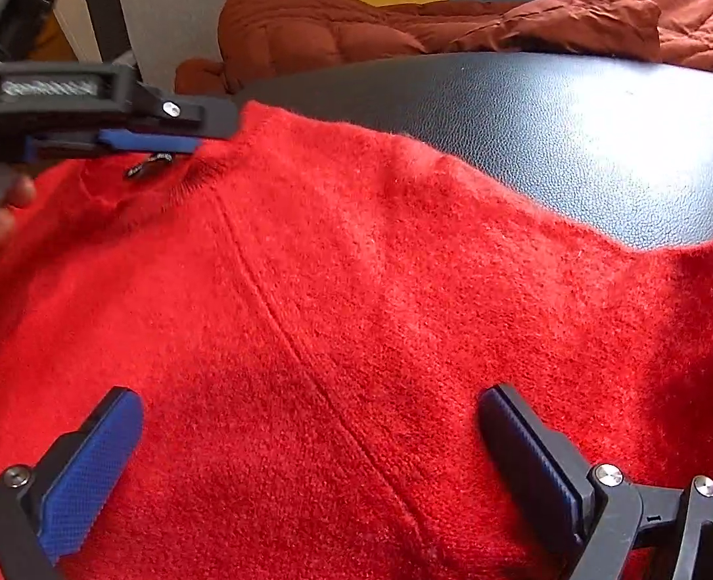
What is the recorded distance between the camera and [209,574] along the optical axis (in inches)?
3.70

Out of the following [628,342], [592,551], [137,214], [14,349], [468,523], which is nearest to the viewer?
[592,551]

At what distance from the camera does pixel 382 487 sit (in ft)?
0.349

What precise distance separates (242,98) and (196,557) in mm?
331

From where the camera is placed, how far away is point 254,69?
47.5 cm

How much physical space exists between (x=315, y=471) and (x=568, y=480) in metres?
0.072

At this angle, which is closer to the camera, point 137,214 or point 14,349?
point 14,349

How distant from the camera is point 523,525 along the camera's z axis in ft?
0.296

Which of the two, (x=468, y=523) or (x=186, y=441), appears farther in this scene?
(x=186, y=441)

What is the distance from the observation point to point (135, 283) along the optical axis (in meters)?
0.166

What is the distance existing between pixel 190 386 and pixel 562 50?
1.173 feet

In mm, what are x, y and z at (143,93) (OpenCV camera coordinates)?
(-80, -75, 125)

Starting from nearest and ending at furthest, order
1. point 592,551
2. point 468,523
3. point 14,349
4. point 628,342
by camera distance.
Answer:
point 592,551, point 468,523, point 628,342, point 14,349

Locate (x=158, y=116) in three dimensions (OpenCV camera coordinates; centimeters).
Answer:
(-8.0, -7.1, 13.9)

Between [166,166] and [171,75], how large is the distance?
0.811 meters

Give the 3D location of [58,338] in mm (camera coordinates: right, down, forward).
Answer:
(-140, 26, 153)

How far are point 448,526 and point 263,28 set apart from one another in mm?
599

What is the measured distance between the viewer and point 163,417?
4.92 inches

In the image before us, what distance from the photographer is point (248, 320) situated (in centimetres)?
14.6

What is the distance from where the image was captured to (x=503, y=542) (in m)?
0.089

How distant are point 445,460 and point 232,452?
0.066m

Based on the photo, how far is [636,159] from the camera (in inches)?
6.75

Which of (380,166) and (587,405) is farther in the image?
(380,166)
